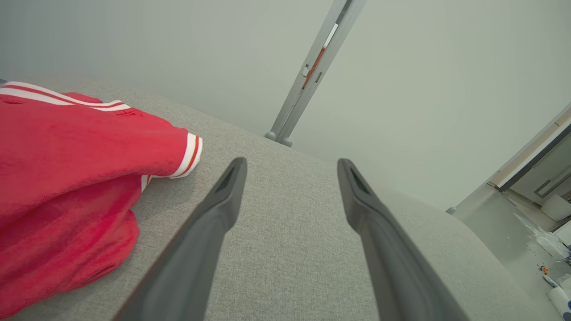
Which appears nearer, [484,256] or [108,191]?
[108,191]

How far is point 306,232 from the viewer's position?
28.7cm

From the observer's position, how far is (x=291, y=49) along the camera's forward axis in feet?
2.132

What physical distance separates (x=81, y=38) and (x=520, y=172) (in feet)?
15.166

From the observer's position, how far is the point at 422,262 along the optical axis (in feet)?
0.193

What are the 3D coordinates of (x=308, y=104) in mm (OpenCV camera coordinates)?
(82, -169, 749)

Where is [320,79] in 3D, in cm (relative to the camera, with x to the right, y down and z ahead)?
(11.6, -24.1, 70.3)

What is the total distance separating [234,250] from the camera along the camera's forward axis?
0.227 metres

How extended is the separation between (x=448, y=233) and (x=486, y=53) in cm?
61.0

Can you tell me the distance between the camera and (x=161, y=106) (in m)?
0.386

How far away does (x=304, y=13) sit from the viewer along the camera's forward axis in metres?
0.600

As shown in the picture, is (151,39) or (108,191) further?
(151,39)

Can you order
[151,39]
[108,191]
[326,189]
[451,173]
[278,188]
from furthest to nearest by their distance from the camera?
[451,173] → [151,39] → [326,189] → [278,188] → [108,191]

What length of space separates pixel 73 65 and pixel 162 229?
762 millimetres

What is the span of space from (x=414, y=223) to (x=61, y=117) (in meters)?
0.559

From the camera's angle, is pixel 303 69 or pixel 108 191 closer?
pixel 108 191

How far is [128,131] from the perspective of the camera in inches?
7.62

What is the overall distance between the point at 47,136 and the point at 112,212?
0.072m

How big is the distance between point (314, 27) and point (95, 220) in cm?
66.2

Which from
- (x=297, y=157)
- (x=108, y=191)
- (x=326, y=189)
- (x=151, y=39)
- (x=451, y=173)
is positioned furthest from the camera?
(x=451, y=173)

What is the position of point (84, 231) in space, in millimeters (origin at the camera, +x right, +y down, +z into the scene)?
(-145, 56, 150)

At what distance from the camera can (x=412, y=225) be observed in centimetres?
43.3

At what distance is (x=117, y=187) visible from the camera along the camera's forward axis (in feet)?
0.595
